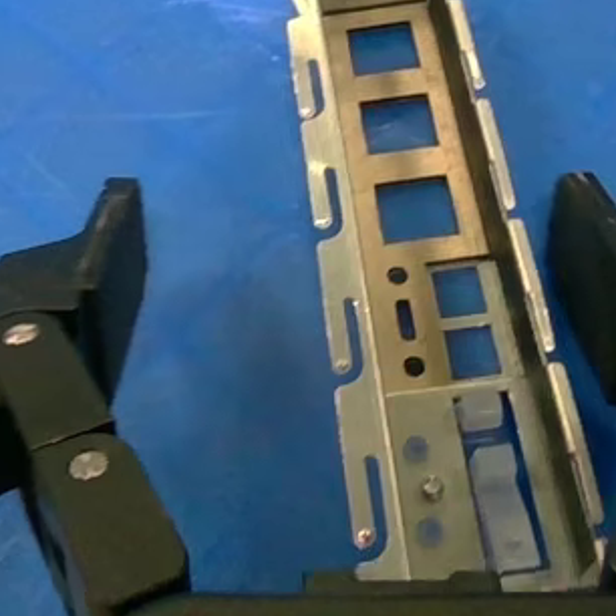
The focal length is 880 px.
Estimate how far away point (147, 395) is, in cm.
16.1
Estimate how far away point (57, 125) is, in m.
0.196
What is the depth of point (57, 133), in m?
0.195
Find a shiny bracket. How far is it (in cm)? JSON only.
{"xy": [474, 500], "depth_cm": 13.7}
